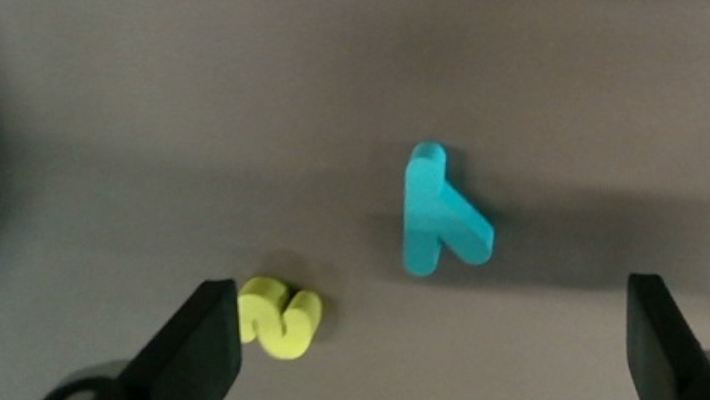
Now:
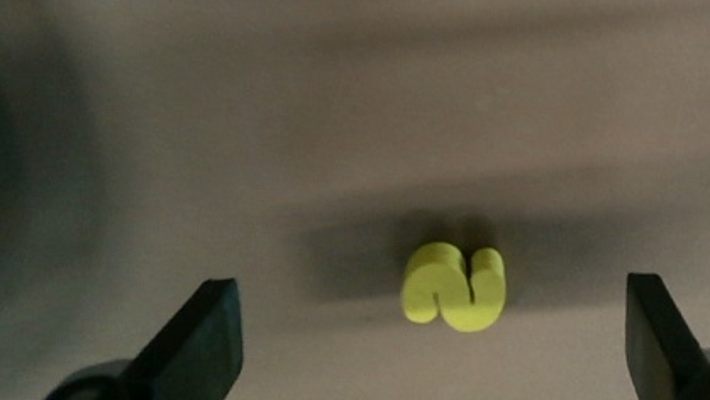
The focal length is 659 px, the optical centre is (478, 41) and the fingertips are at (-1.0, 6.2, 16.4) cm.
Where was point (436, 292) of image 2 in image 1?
[254, 319]
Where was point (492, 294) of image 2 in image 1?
[303, 330]
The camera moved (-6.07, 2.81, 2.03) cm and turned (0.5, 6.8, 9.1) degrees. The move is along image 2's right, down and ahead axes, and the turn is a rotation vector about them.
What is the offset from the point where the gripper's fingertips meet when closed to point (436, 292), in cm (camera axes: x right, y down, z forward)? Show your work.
Same point in image 1: (254, 319)
Lens distortion: small
With the camera's turn undone = (254, 319) rotated by (-0.5, -6.8, -9.1) degrees = (213, 379)
Shift in x = 213 - 436 = -223 px
Pixels from centre = 213 - 478 = -265 px
Depth = (focal length * move right - pixels from centre * move ahead) / shift = (659 * (-6.07) - (-265) * 2.03) / (-223) = (-4000.13 - (-537.95)) / (-223) = -3462.18 / (-223) = 15.5 cm
Right of the camera = (x - centre x) * depth / focal length = (436 - 478) * 15.5 / 659 = -1.0 cm
Down from the camera = (y - centre y) * depth / focal length = (292 - 41) * 15.5 / 659 = 5.9 cm
From the fingertips = (right, down, depth) - fingertips = (-1.0, 5.9, 15.5) - (-1.0, 6.2, 16.4) = (0.0, -0.3, -0.9) cm
Between the fingers? yes
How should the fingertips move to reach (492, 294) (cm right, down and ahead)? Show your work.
Same point in image 1: (303, 330)
Lens distortion: small
With the camera's turn undone = (303, 330) rotated by (-0.5, -6.8, -9.1) degrees = (267, 379)
Shift in x = 267 - 492 = -225 px
Pixels from centre = 267 - 478 = -211 px
Depth = (focal length * move right - pixels from centre * move ahead) / shift = (659 * (-6.07) - (-211) * 2.03) / (-225) = (-4000.13 - (-428.33)) / (-225) = -3571.8 / (-225) = 15.9 cm
Right of the camera = (x - centre x) * depth / focal length = (492 - 478) * 15.9 / 659 = 0.3 cm
Down from the camera = (y - centre y) * depth / focal length = (294 - 41) * 15.9 / 659 = 6.1 cm
From the fingertips = (right, down, depth) - fingertips = (0.3, 6.1, 15.9) - (-1.0, 6.2, 16.4) = (1.3, -0.1, -0.5) cm
Between the fingers? yes
